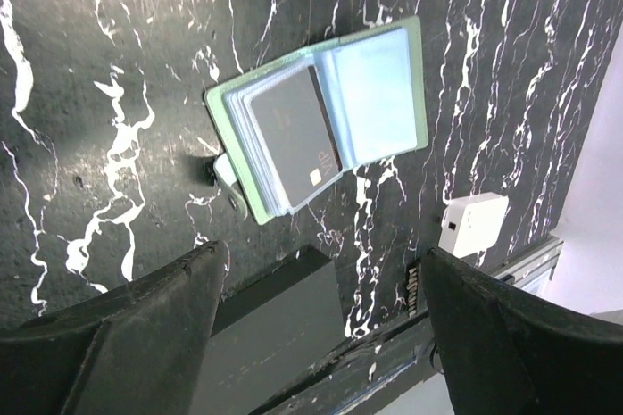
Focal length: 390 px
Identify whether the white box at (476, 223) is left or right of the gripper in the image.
right
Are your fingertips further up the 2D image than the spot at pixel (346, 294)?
Yes.
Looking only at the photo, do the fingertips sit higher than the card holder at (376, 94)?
No.
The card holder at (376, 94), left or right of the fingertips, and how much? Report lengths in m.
0.038 to the right
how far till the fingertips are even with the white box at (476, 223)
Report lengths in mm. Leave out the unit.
197
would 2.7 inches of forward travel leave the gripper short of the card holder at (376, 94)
Yes.
